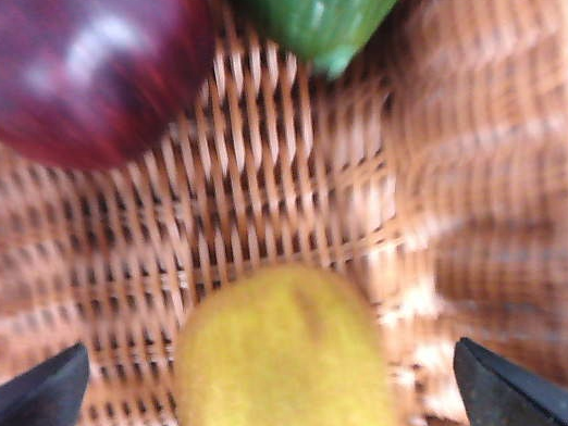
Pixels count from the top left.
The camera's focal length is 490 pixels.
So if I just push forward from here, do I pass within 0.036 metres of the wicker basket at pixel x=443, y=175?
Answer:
No
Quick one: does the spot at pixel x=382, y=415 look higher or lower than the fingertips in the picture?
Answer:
Lower
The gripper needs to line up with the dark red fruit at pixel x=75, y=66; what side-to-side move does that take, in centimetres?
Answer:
Left: 4 centimetres
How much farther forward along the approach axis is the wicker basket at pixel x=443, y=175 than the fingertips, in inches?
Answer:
1 inch
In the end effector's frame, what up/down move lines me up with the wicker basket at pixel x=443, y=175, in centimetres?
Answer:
Up: 4 centimetres
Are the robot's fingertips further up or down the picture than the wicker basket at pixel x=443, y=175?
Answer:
Down
